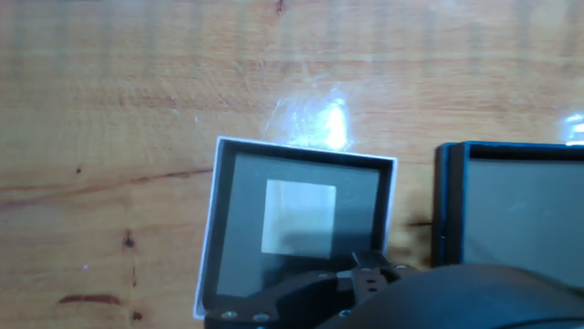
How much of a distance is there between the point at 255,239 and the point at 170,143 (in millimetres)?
127

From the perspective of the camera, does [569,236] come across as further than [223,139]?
Yes

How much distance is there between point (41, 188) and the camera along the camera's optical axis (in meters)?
0.41

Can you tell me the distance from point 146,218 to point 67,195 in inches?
3.26

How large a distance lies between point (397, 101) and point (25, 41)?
37.6cm

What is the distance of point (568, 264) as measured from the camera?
0.39 m

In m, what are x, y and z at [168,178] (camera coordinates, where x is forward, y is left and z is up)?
(0.408, 0.128, -0.012)

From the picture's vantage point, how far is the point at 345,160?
383 mm

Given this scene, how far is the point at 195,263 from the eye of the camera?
40.6cm

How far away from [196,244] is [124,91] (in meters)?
0.17

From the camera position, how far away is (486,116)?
399 mm

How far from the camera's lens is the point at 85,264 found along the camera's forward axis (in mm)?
409

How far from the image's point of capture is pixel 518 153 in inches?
14.10

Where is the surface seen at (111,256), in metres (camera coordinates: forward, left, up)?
(0.408, 0.183, -0.089)

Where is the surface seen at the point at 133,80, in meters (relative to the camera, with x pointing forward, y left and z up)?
(0.411, 0.163, 0.085)

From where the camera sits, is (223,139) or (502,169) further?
(502,169)

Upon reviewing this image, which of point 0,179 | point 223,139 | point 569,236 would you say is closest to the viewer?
point 223,139

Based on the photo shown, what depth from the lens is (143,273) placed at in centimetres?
40.7

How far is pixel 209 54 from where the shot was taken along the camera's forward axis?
0.41 m

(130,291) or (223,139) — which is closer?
(223,139)

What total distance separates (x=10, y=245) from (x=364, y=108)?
14.82 inches

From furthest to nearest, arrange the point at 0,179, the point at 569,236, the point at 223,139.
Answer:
the point at 0,179
the point at 569,236
the point at 223,139

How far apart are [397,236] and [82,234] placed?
12.18 inches
